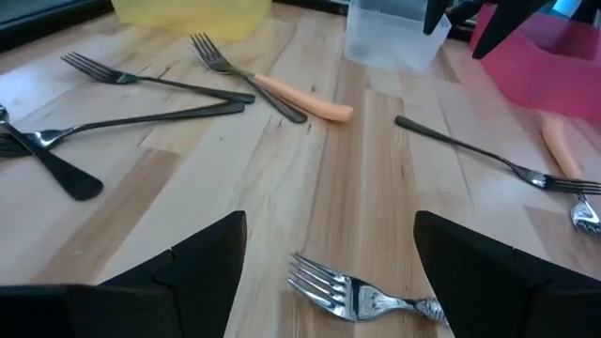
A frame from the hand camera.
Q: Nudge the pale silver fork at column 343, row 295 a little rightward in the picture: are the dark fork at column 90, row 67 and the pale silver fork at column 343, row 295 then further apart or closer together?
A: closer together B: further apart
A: B
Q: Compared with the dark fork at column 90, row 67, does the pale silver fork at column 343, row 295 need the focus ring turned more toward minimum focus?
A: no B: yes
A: B
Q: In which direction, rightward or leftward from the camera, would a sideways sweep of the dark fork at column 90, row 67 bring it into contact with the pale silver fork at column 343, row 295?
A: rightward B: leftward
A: A
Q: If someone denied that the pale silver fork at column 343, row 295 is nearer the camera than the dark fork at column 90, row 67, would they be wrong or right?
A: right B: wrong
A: B
